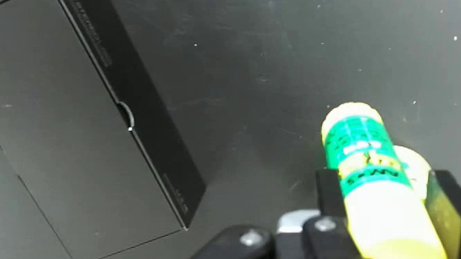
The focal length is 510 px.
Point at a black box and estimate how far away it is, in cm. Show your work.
Position in the image: (40, 54)
Edges: (7, 157), (152, 82)
Span in pixels = sqrt((152 - 7)**2 + (157 - 82)**2) = 163 px
Actual span ~ 12.0 cm
Distance from the camera = focal length * actual span / span in pixels = 510 * 12.0 / 163 = 37.5 cm
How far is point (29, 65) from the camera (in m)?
0.345
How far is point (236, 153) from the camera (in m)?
0.447
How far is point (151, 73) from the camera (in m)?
0.423
